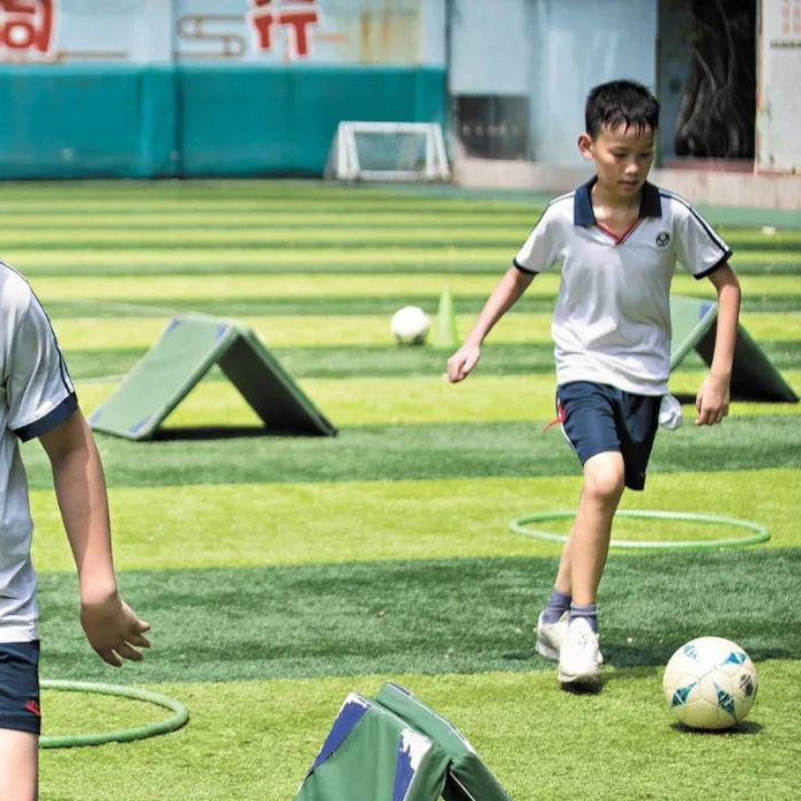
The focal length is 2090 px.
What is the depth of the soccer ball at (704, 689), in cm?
637.9
